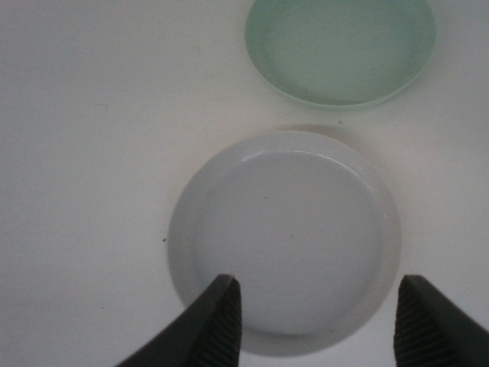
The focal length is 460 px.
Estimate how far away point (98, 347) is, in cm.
35.4
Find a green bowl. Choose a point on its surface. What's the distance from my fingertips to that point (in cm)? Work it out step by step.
Where the fingertips would meet: at (320, 306), depth ≈ 11.9 cm
Green bowl: at (340, 46), depth ≈ 45.5 cm
Ahead = object depth − fingertip depth = 45.5 − 11.9 = 33.6 cm
Right of the fingertips ≈ 3.9 cm
Down from the fingertips ≈ -16.7 cm
Distance = √(ahead² + right² + down²) = √(33.6² + 3.9² + (-16.7)²) = 37.7 cm
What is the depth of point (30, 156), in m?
0.428
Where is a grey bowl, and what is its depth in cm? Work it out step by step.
Pixel: (283, 240)
Edge pixels: (196, 173), (377, 307)
Size in the image = √((377 − 196)² + (307 − 173)²) = 225 px
Actual size ≈ 18.5 cm
Distance = focal length × actual size / size in the image = 460 × 18.5 / 225 = 37.8 cm
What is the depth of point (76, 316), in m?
0.365
